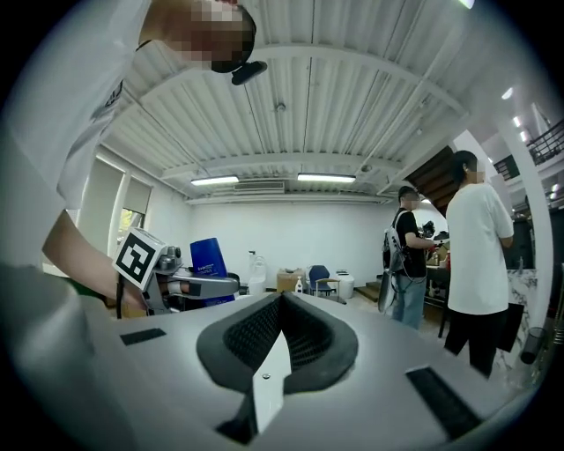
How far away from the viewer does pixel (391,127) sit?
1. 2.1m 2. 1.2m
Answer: 2.
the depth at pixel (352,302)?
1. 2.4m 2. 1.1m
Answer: 1.
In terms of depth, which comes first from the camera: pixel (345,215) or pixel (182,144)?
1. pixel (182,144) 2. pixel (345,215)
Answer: 1.
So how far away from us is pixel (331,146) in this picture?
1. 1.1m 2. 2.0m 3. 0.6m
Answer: 2.
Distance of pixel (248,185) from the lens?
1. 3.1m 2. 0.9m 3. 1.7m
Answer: 1.
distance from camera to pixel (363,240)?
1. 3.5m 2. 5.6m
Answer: 1.
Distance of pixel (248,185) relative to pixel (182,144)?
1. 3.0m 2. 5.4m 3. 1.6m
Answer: 3.
